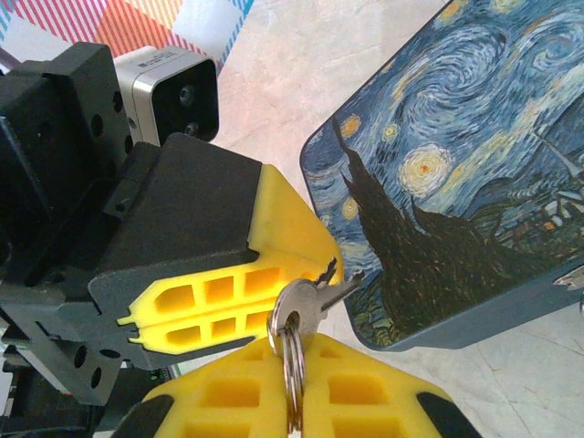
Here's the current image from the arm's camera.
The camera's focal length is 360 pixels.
Checking the painted tin near (456, 201) against the surface at (243, 326), the farther from the camera turns out to be the painted tin near (456, 201).
Checking the surface at (536, 282) against the surface at (508, 390), the farther from the camera turns out to be the surface at (508, 390).
Checking the surface at (425, 215) against the surface at (553, 163), the farther from the camera turns out to be the surface at (425, 215).
